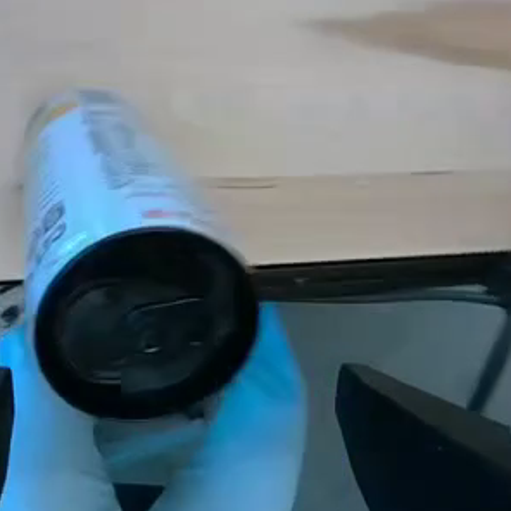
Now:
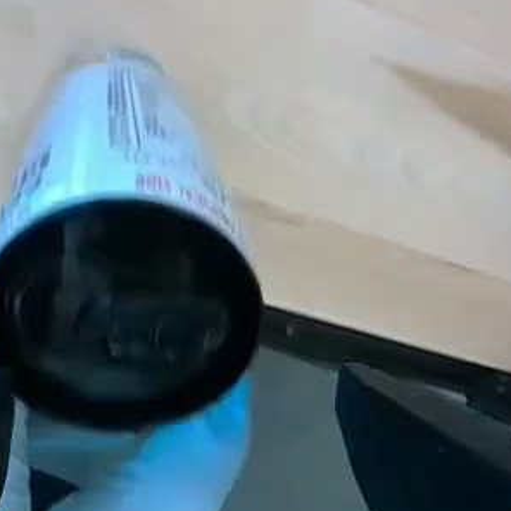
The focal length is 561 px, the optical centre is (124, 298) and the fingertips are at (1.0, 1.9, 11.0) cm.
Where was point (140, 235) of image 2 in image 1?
[150, 255]
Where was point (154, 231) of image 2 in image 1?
[160, 249]
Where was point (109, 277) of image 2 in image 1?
[132, 295]
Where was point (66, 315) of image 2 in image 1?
[104, 334]
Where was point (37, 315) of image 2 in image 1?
[81, 341]
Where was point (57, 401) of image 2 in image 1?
[116, 407]
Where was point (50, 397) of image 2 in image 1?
[109, 406]
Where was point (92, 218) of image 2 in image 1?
[110, 253]
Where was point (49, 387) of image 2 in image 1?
[106, 396]
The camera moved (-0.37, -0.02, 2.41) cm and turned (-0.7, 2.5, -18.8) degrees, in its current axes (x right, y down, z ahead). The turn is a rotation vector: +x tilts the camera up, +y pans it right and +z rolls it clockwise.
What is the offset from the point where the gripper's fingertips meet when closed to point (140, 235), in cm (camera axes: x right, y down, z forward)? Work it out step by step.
Same point in image 1: (150, 255)
Lens distortion: too large to triangulate
Depth ≈ 11.1 cm
Right of the camera = (x − centre x) × depth ÷ focal length = (140 − 124) × 11.1 ÷ 561 = 0.3 cm
Down from the camera = (y − centre y) × depth ÷ focal length = (235 − 298) × 11.1 ÷ 561 = -1.2 cm
From the fingertips = (right, down, depth) − fingertips = (0.3, -1.2, 11.1) − (1.0, 1.9, 11.0) = (-0.7, -3.1, 0.1) cm
If I closed now, would that point be between the fingertips? no
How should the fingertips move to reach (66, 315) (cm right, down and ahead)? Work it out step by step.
Same point in image 1: (104, 334)
Lens distortion: small
Without the rotation = (104, 334) rotated by (0.7, -2.5, 18.8) degrees = (70, 315)
Disparity in x = 70 − 66 = 4 px, too small to triangulate
Depth ≈ 11.3 cm
Right of the camera = (x − centre x) × depth ÷ focal length = (66 − 124) × 11.3 ÷ 561 = -1.2 cm
Down from the camera = (y − centre y) × depth ÷ focal length = (315 − 298) × 11.3 ÷ 561 = 0.3 cm
From the fingertips = (right, down, depth) − fingertips = (-1.2, 0.3, 11.3) − (1.0, 1.9, 11.0) = (-2.2, -1.6, 0.3) cm
If I closed now, would that point be between the fingertips? maybe
